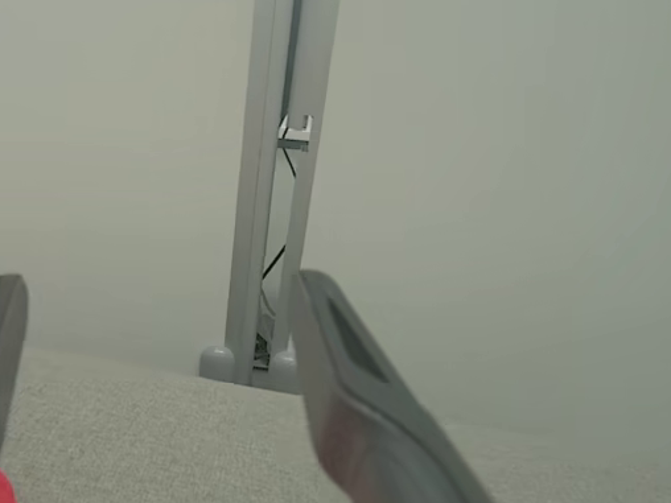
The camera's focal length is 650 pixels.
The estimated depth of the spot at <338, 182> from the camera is 0.667 m.
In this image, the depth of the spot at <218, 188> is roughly 0.656 m.
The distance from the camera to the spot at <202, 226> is 0.669 m.
